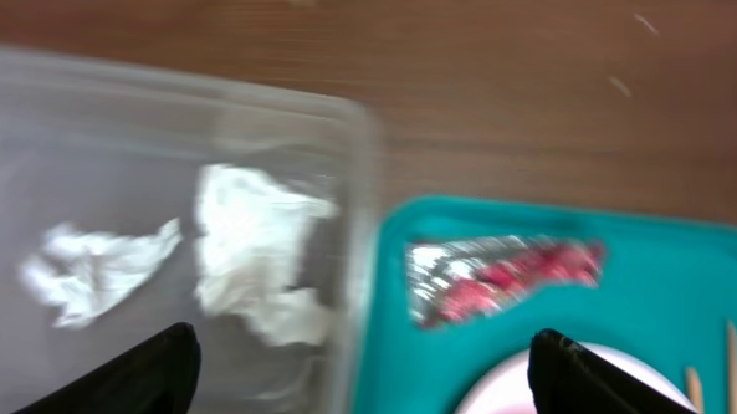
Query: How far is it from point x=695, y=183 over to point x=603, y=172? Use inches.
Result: 3.0 inches
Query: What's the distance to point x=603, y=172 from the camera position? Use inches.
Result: 12.5 inches
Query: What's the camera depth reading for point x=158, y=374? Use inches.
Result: 3.0 inches
